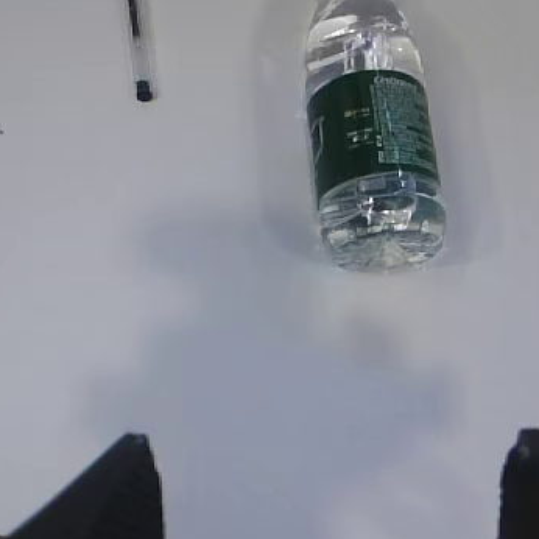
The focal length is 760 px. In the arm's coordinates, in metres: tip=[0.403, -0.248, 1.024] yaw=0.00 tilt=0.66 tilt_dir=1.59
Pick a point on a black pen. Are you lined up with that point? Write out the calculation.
Black pen: pixel (139, 49)
Spot straight below the gripper: (326, 465)
Gap right in the picture ≈ -0.101 m
Gap up in the picture ≈ 0.228 m
Picture right, in the arm's axes = (cos(yaw), sin(yaw)) = (cos(0.00), sin(0.00)) = (1.000, 0.000)
Picture up, in the arm's axes = (-sin(yaw), cos(yaw)) = (0.000, 1.000)
Move = gap right · picture right + gap up · picture up = -0.101 · (1.000, 0.000) + 0.228 · (0.000, 1.000) = (-0.101, 0.228) m
Target = tip + move = (0.403, -0.248) + (-0.101, 0.228) = (0.302, -0.020) m
Distance to move = √((-0.101)² + 0.228²) = 0.249 m
Lined up (within 0.02 m)? 0.249 ≥ 0.02, so no
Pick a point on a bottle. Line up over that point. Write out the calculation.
Bottle: pixel (382, 214)
Spot straight below the gripper: (326, 465)
Gap right in the picture ≈ 0.026 m
Gap up in the picture ≈ 0.107 m
Picture right, in the arm's axes = (cos(yaw), sin(yaw)) = (cos(0.00), sin(0.00)) = (1.000, 0.000)
Picture up, in the arm's axes = (-sin(yaw), cos(yaw)) = (0.000, 1.000)
Move = gap right · picture right + gap up · picture up = 0.026 · (1.000, 0.000) + 0.107 · (0.000, 1.000) = (0.026, 0.107) m
Target = tip + move = (0.403, -0.248) + (0.026, 0.107) = (0.429, -0.141) m
Distance to move = √(0.026² + 0.107²) = 0.110 m
Lined up before moving (within 0.02 m)? 0.110 ≥ 0.02, so no
